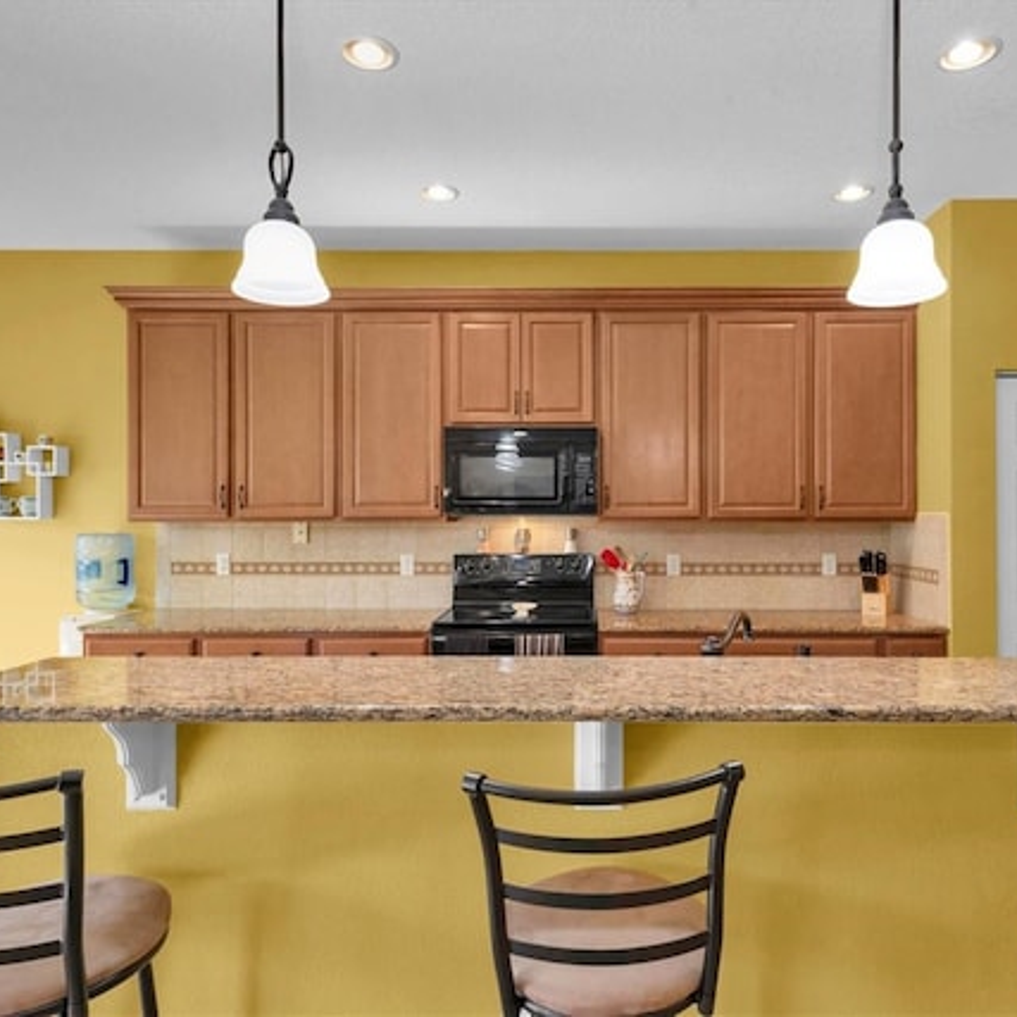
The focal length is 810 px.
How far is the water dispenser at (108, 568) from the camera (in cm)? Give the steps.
Edges: (106, 533), (106, 614)
Physical span ≈ 39.1 cm
Span in the image = 614 - 533 = 81 px
Depth = focal length · physical span / span in the image = 810 · 39.1 / 81 = 391.0 cm
